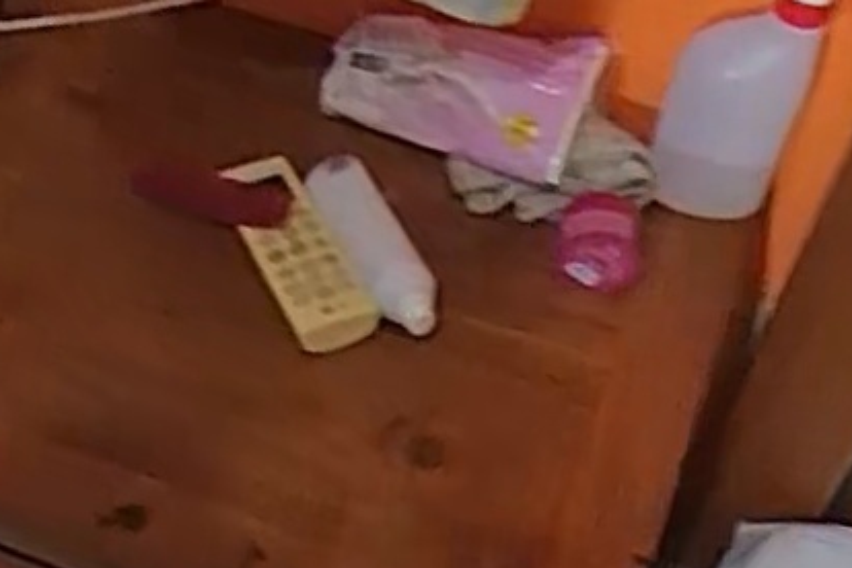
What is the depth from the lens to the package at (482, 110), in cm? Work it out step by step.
Opposite edges: (340, 35), (583, 116)
Physical span across the line of sight ~ 16.9 cm
Span in pixels = sqrt((583 - 340)**2 + (116 - 35)**2) = 256 px
Focal length ~ 1340 px
Distance from the camera = focal length * physical span / span in pixels = 1340 * 16.9 / 256 = 88.5 cm
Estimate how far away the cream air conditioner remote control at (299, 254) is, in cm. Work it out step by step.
Opposite edges: (244, 162), (347, 347)
Physical span across the line of sight ~ 13.1 cm
Span in pixels = sqrt((347 - 244)**2 + (347 - 162)**2) = 212 px
Distance from the camera = focal length * physical span / span in pixels = 1340 * 13.1 / 212 = 82.8 cm
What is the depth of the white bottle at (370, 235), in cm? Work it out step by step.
Opposite edges: (322, 160), (431, 332)
Physical span across the line of sight ~ 12.6 cm
Span in pixels = sqrt((431 - 322)**2 + (332 - 160)**2) = 204 px
Distance from the camera = focal length * physical span / span in pixels = 1340 * 12.6 / 204 = 82.8 cm
